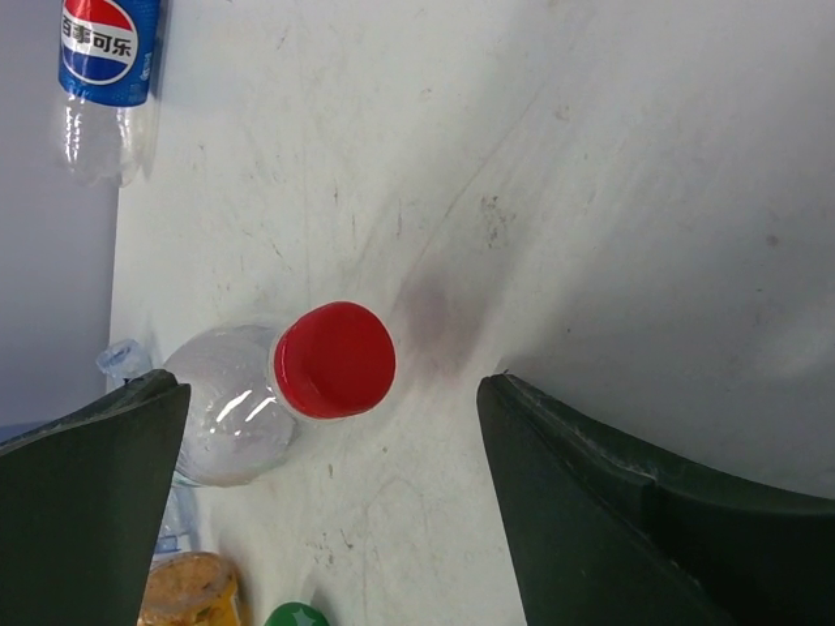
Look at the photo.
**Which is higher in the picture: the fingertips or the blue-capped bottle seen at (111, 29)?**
the blue-capped bottle seen at (111, 29)

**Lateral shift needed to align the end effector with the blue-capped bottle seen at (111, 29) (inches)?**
5.2 inches left

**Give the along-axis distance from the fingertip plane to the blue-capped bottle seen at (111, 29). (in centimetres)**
25.4 centimetres

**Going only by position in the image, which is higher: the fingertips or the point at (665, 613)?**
the fingertips

